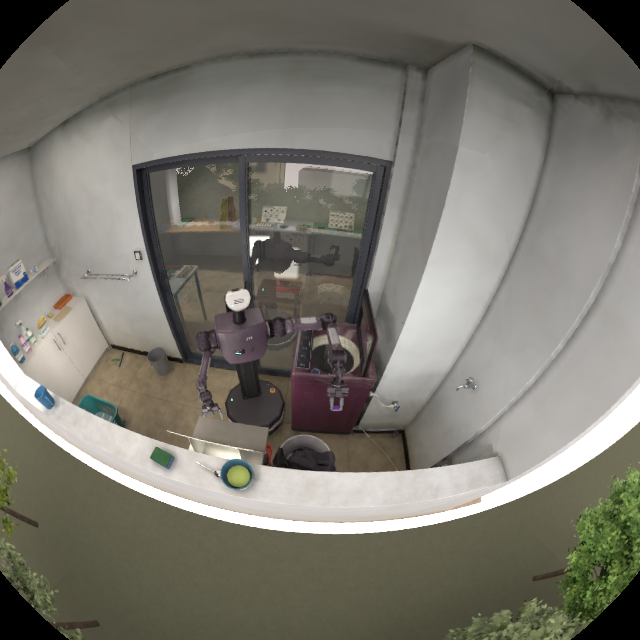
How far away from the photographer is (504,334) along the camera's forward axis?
0.991m

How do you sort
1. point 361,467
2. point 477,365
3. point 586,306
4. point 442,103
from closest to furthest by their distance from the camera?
1. point 586,306
2. point 442,103
3. point 477,365
4. point 361,467

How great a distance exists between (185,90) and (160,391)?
2.664m

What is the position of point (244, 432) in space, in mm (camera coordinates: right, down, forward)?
(-422, 629, 1227)

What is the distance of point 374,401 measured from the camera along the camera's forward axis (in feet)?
5.703

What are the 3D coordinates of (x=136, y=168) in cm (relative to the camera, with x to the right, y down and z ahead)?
(-131.9, -108.9, 117.0)

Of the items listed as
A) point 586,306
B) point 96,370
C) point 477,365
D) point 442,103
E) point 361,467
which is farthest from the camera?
point 96,370

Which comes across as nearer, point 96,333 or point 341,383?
point 341,383

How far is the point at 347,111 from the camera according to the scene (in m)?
1.024

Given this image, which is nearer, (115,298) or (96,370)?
(115,298)

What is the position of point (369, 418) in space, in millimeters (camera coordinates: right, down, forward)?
(415, 826, 1916)

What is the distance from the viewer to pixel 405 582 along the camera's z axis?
4.565 metres

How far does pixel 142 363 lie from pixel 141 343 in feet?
0.818

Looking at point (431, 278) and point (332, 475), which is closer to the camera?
point (332, 475)

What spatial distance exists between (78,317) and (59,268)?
684mm

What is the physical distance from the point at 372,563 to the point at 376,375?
8.864 m

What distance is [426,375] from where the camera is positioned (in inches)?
60.24

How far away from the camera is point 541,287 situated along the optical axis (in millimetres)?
748

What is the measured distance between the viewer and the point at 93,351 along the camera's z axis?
6.796 ft

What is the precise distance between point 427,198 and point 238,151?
1.117 metres

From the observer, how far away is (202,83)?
2.812 feet

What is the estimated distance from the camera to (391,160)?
119.9cm

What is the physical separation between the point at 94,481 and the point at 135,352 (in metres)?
10.107
